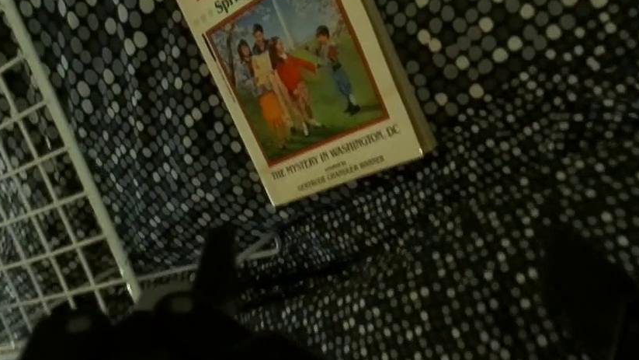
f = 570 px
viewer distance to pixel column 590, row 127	33.9 cm
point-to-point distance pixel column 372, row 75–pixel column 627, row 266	17.6 cm
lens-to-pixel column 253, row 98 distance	40.9 cm
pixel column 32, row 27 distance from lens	48.3 cm
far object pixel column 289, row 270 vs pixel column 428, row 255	pixel column 289, row 270
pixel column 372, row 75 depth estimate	36.4 cm
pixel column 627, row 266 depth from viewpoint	27.4 cm
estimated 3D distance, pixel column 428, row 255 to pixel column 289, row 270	18.4 cm
